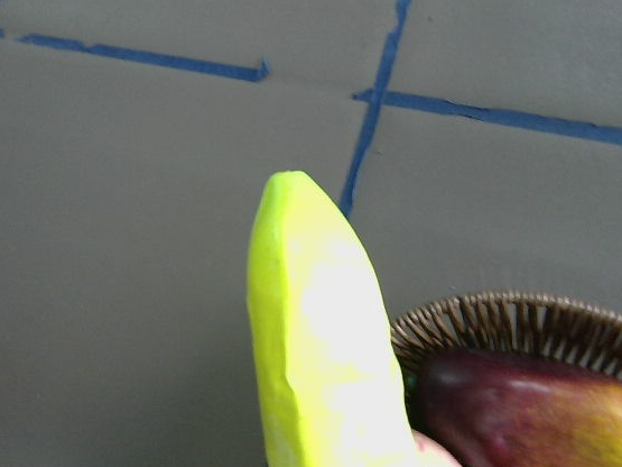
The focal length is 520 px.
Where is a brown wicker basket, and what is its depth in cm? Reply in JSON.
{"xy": [545, 324], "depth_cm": 27.3}
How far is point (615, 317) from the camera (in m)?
0.250
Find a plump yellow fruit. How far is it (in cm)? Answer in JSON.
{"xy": [335, 428], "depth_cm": 11.1}
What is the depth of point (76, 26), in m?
0.463
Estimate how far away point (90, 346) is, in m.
0.410
